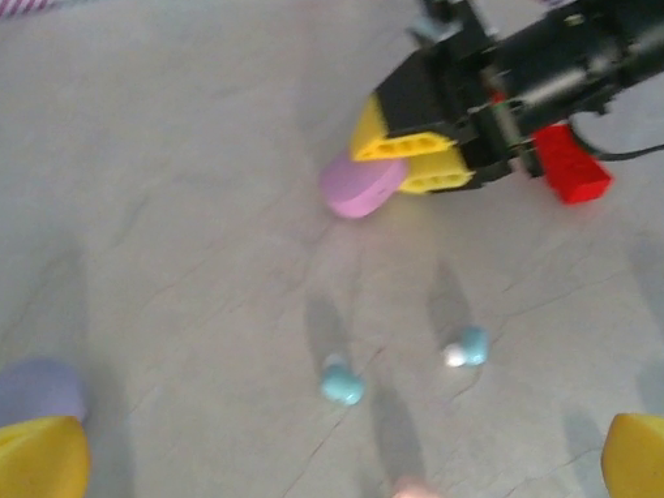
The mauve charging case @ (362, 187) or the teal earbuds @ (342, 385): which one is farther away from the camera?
mauve charging case

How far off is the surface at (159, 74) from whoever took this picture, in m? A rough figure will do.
0.41

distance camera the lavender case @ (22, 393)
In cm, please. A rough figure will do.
21

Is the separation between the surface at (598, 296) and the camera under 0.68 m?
Yes

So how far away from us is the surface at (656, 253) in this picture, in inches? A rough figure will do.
14

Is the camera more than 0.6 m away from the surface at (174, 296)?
No

